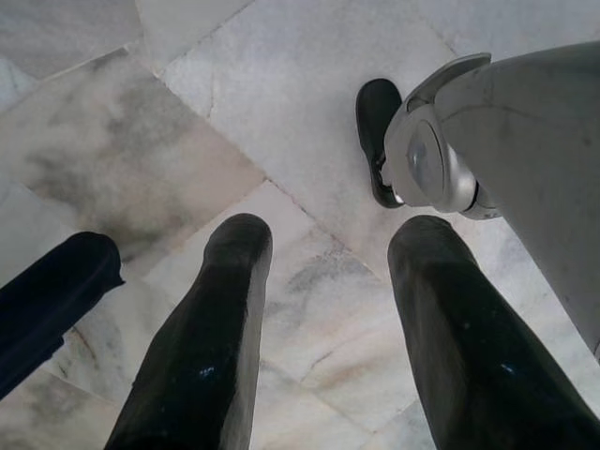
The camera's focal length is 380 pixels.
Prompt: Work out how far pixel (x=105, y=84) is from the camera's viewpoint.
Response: ~21.4 inches

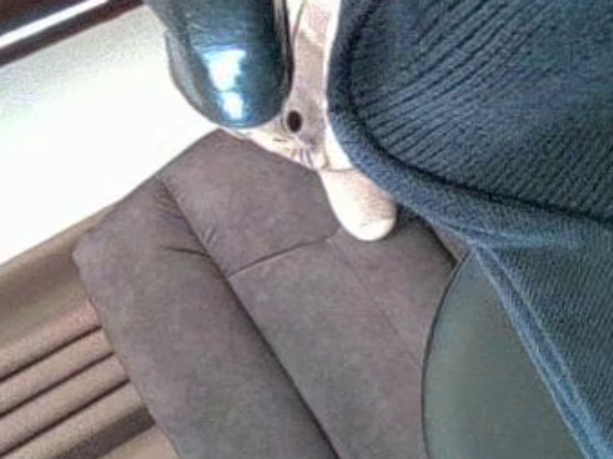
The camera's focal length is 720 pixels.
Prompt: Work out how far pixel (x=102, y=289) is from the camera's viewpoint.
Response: ~43.2 inches

